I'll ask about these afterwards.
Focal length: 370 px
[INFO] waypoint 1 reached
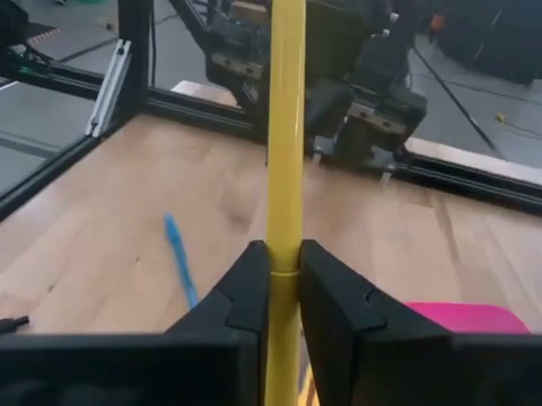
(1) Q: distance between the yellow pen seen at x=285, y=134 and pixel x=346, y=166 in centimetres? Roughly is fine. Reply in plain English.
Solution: 50 cm or so.
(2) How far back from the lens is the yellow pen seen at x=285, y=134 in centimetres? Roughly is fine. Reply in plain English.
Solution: 10 cm from the camera.
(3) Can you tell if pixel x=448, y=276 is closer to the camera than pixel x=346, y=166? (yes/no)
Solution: yes
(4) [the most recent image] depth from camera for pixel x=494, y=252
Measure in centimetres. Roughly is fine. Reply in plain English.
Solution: Approximately 48 cm.
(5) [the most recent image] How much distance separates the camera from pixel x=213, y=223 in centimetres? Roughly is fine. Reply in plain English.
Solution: Its depth is about 41 cm.
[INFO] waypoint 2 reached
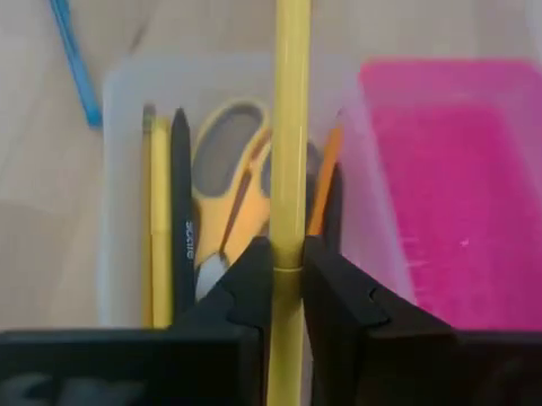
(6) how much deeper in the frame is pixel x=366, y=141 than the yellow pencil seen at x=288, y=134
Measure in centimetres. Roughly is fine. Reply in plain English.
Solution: About 9 cm further away.
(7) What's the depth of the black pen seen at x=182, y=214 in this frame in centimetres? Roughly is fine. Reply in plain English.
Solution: 18 cm from the camera.
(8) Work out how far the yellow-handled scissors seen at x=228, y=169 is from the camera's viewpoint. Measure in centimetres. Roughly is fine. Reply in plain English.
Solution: The depth is 20 cm.
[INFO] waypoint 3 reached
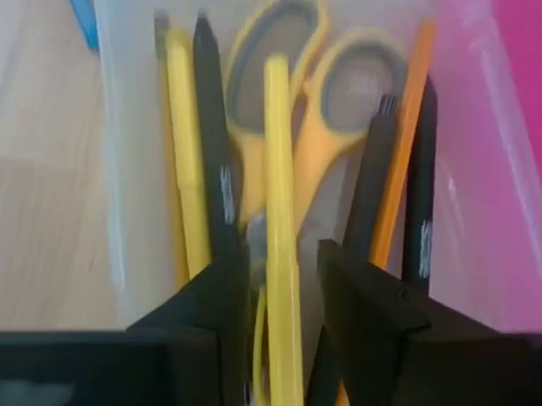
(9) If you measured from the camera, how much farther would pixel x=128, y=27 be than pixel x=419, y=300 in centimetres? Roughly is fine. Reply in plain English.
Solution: About 7 cm further away.
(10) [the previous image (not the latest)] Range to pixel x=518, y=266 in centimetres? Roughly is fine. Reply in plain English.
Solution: Maybe 22 cm.
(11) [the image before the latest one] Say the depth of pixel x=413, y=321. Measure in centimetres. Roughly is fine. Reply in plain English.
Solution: Its depth is about 6 cm.
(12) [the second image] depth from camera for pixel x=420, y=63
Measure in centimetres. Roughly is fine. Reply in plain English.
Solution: Estimated at 22 cm.
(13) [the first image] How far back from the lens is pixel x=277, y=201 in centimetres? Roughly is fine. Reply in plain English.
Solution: It's 10 cm away.
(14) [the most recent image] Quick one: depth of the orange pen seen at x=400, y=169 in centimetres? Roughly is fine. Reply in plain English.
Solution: Looks like 14 cm.
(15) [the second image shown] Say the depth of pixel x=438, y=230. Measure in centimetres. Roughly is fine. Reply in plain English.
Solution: Close to 22 cm.
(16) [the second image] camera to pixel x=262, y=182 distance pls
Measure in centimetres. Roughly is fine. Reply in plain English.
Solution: It's 20 cm away.
